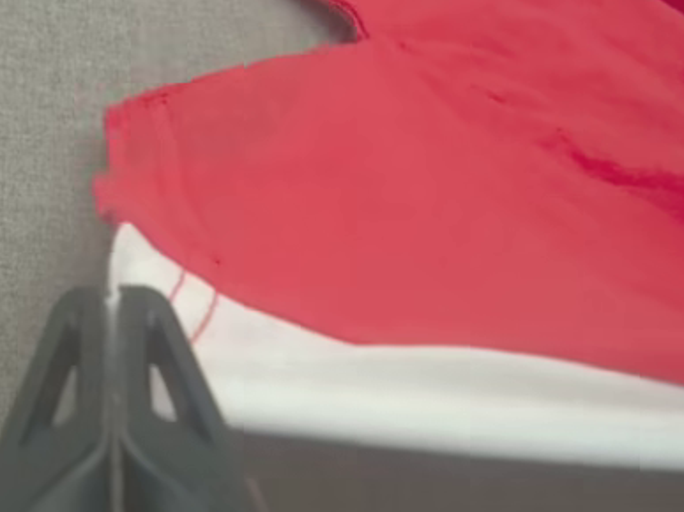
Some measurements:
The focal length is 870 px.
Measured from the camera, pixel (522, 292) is 24 cm away.
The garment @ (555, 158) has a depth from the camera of 30 cm.
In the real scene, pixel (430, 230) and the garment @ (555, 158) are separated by 8 cm, point to point.
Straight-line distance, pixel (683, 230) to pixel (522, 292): 9 cm.
